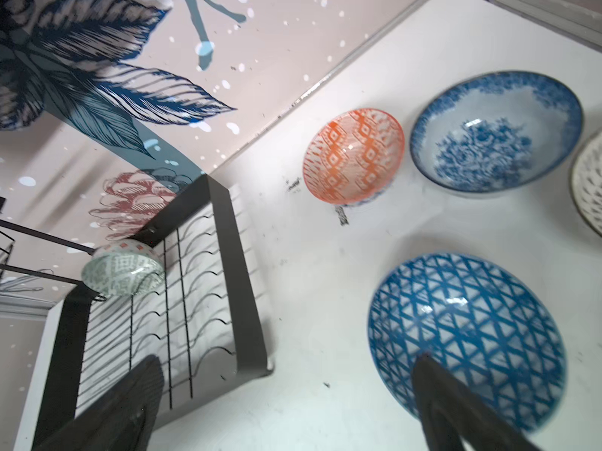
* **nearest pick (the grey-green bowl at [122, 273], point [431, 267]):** Point [431, 267]
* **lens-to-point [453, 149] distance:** 27.9 cm
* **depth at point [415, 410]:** 18.8 cm
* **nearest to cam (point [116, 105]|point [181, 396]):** Point [181, 396]
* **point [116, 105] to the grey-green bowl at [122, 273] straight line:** 27.7 cm
